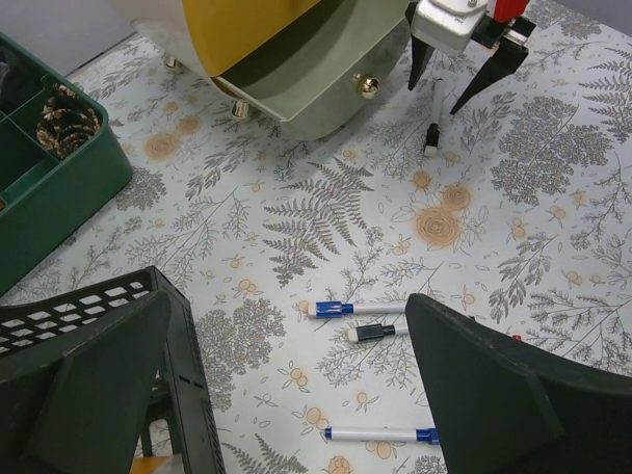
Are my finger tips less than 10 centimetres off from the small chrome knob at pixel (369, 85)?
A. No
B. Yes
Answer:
A. No
